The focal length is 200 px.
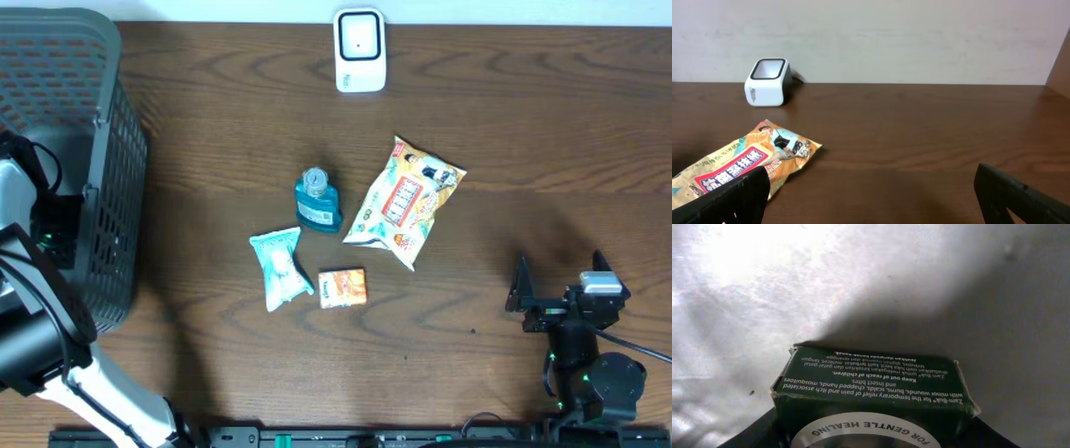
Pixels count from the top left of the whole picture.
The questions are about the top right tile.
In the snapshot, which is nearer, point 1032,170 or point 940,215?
point 940,215

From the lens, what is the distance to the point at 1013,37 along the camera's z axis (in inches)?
20.27

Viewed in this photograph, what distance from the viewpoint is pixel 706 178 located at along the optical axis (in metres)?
0.252

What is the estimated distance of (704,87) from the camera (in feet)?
1.899

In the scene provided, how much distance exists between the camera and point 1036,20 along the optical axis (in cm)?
49.3

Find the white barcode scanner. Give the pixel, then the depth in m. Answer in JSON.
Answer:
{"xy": [767, 81], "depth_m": 0.456}

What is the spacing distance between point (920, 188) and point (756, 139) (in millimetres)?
254

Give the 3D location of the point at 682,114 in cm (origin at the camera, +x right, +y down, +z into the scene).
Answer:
(-42.3, 0.7, 45.3)

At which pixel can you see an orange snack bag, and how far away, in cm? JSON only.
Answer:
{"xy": [741, 165], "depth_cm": 27.5}

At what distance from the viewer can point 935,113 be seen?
1.491ft

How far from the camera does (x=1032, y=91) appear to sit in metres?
0.550

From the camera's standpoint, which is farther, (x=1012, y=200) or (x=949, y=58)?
(x=949, y=58)

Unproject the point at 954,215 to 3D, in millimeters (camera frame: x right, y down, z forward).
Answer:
(105, 128, 248)

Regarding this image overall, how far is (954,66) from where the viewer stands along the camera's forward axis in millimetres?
558

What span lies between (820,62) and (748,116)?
0.233m

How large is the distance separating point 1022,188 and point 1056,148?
39.5cm

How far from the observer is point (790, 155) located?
0.293 m

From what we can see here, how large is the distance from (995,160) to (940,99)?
217 millimetres
